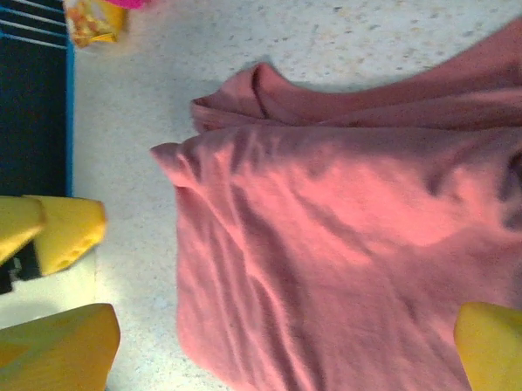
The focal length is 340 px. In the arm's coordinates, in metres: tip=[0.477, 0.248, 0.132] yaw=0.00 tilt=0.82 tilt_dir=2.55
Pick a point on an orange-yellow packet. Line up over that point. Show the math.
Orange-yellow packet: pixel (93, 20)
Where the gripper would land: (414, 260)
Gap right in the image ≈ -0.374 m
Gap up in the image ≈ 0.229 m
Image right, in the arm's axes = (cos(yaw), sin(yaw)) = (cos(0.00), sin(0.00)) = (1.000, 0.000)
Image up, in the arm's axes = (-sin(yaw), cos(yaw)) = (0.000, 1.000)
Move = gap right · image right + gap up · image up = -0.374 · (1.000, 0.000) + 0.229 · (0.000, 1.000) = (-0.374, 0.229) m
Target = tip + move = (0.477, 0.248) + (-0.374, 0.229) = (0.103, 0.477) m
Length of the move = √((-0.374)² + 0.229²) = 0.439 m
Already lined up (within 0.02 m)? 0.439 ≥ 0.02, so no
